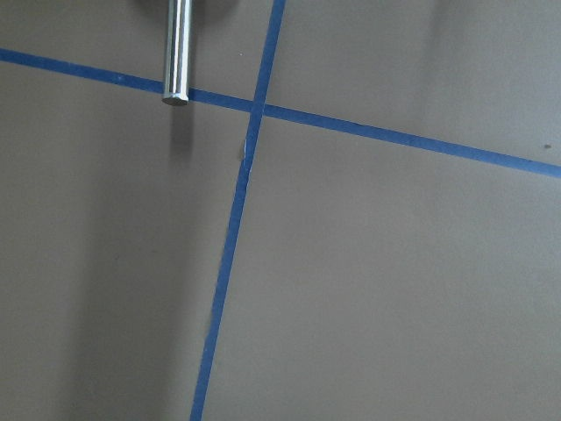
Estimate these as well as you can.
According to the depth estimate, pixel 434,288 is 14 inches from the camera.
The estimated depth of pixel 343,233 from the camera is 14 inches.
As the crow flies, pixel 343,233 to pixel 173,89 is 7 inches.
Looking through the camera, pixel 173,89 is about 11 inches away.
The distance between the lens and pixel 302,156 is 14 inches.
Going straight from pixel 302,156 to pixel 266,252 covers 3 inches.
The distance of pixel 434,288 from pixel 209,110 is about 10 inches.
